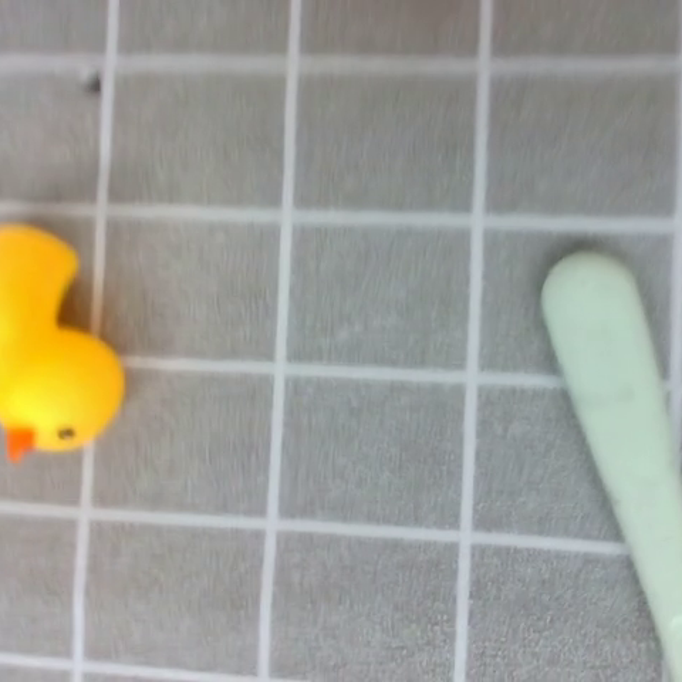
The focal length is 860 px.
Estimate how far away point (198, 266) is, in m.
0.235
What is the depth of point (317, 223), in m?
0.232
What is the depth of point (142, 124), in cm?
24.0
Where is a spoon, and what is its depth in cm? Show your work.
Position in the image: (621, 425)
Edge pixels: (602, 479), (679, 456)
Size in the image = √((679 - 602)² + (479 - 456)²) = 80 px
True size ≈ 2.0 cm
Depth = focal length × true size / size in the image = 860 × 2.0 / 80 = 21.5 cm
